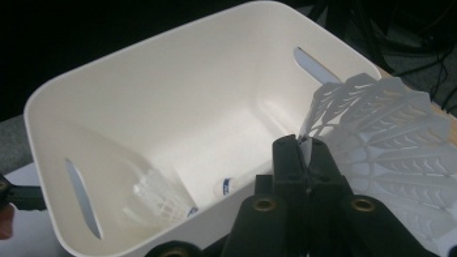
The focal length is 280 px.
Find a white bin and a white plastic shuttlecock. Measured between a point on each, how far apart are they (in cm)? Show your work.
White bin: at (182, 106), depth: about 34.6 cm
White plastic shuttlecock: at (159, 205), depth: about 28.3 cm
Difference in the image plane: about 10.8 cm
Depth difference = 34.6 - 28.3 = 6.3 cm
Total distance = sqrt(difference in the image plane^2 + depth difference^2) = sqrt(10.8^2 + 6.3^2) = 12.5 cm
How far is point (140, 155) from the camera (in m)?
0.350
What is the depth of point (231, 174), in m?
0.353
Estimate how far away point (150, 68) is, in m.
0.290
